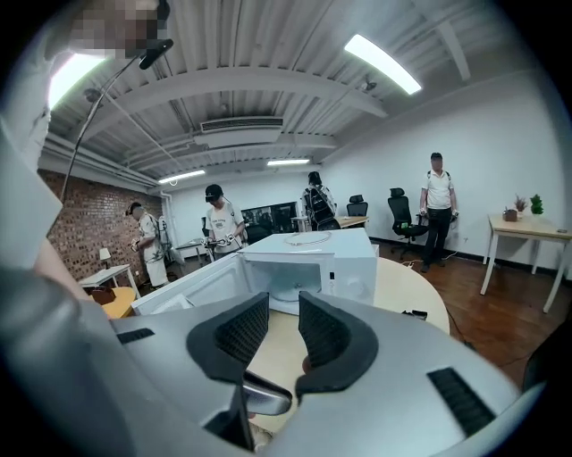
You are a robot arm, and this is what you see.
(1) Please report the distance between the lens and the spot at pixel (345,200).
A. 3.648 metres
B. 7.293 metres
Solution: A.
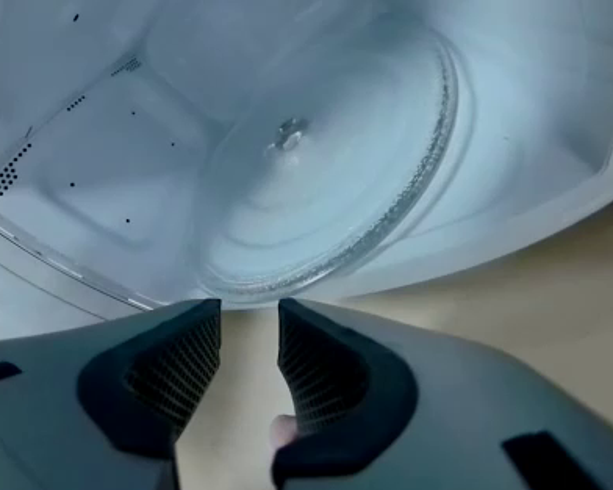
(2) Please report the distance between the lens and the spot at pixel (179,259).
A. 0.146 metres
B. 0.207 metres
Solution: B.
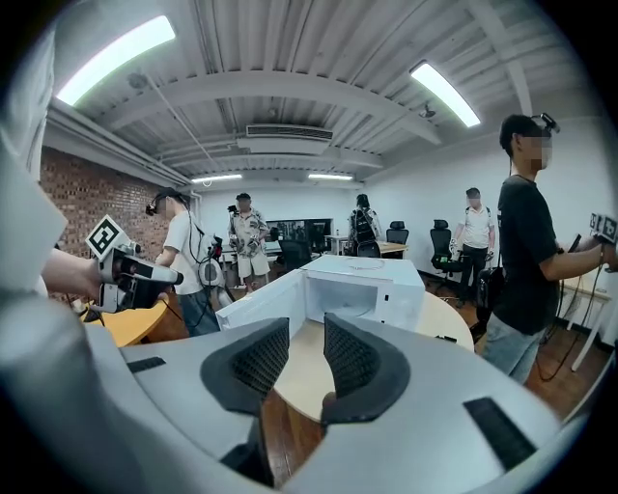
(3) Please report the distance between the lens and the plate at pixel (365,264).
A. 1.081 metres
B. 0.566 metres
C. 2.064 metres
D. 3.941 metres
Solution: B.
